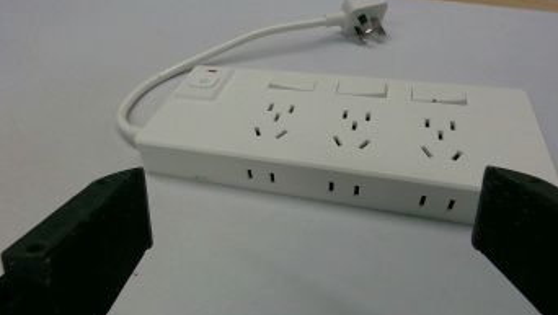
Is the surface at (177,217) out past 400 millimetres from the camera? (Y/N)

N.

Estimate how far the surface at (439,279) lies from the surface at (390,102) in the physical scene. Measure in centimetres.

The actual distance between the surface at (390,102) and the surface at (439,279) is close to 10 centimetres.

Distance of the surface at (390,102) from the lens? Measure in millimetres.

The camera sees the surface at (390,102) at a depth of 203 millimetres.

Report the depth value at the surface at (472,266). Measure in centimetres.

Seen from the camera, the surface at (472,266) lies at a depth of 15 centimetres.

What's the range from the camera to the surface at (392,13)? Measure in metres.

The camera sees the surface at (392,13) at a depth of 0.35 metres.

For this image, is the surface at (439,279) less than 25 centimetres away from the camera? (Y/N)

Y.

